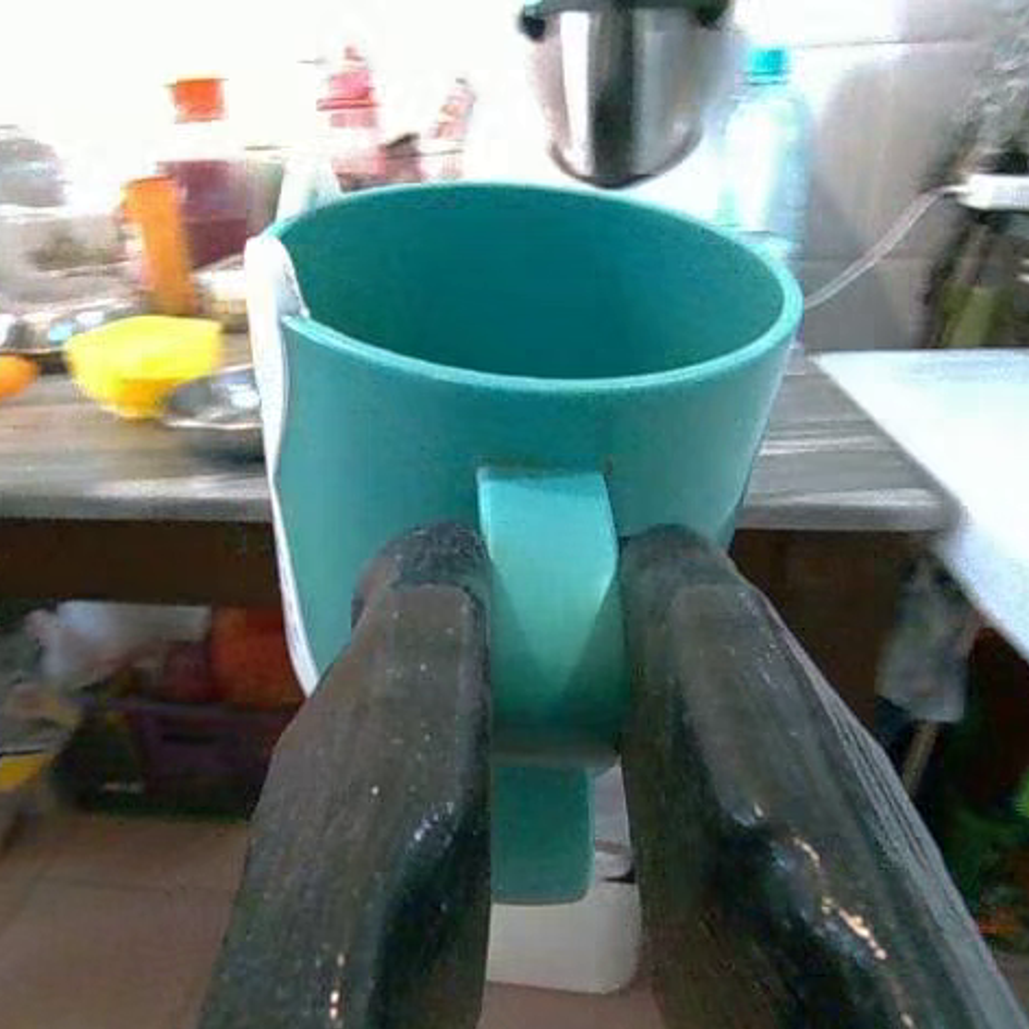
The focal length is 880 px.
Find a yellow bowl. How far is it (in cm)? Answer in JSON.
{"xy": [129, 365], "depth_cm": 59.5}
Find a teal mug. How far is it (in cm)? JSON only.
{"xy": [578, 343], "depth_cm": 16.1}
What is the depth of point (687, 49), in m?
0.802
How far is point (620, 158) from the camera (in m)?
0.819
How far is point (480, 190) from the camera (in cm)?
14.9
